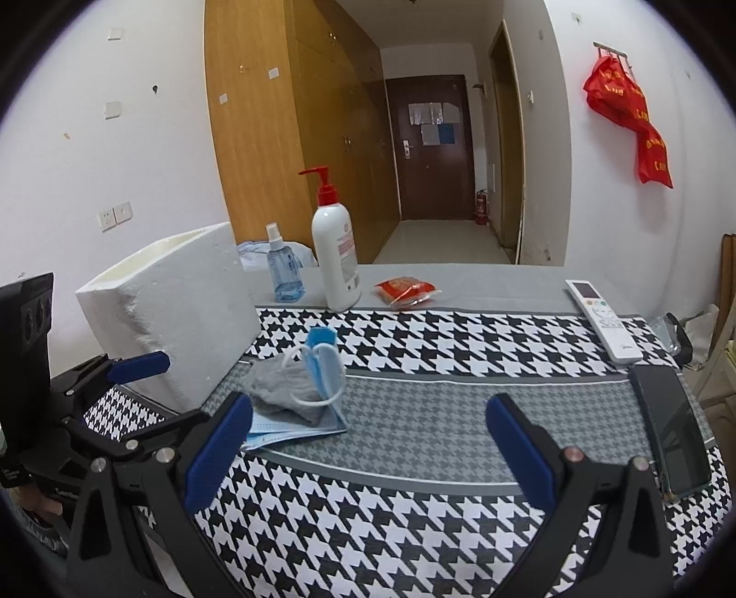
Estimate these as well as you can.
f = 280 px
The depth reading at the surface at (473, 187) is 129.5 inches.
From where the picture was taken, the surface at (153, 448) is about 3.6 inches away.
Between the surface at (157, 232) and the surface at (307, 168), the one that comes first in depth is the surface at (157, 232).
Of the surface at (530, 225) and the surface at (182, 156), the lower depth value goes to the surface at (182, 156).
